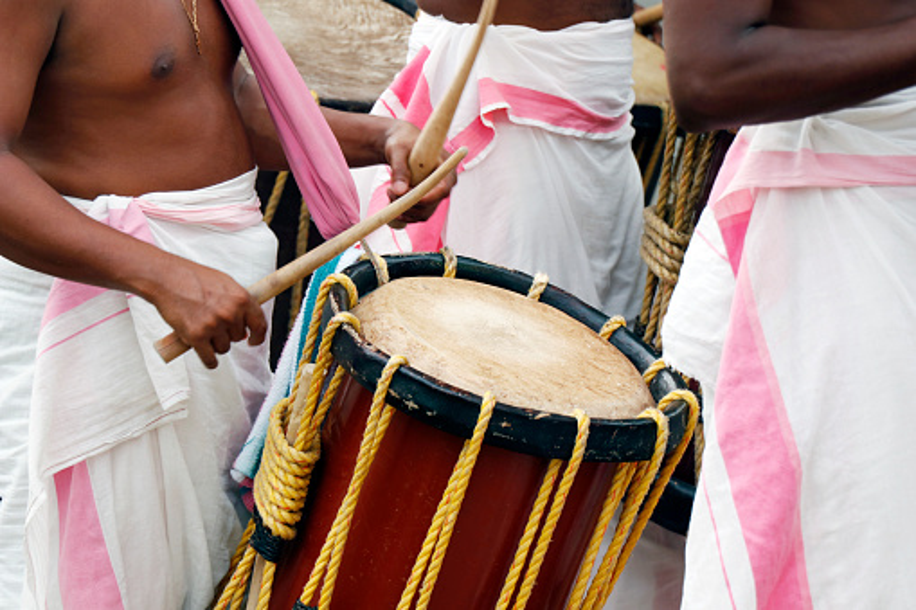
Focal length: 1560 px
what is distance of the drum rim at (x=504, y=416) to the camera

139.1 cm or so.

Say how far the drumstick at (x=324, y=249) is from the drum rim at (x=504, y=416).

It's about 27.2 cm.

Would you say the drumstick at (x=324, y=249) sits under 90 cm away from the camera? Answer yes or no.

no

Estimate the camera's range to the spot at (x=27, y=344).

About 162.8 cm from the camera.

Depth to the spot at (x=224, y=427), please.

172.4 cm, roughly.

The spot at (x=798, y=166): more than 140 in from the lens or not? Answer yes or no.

no

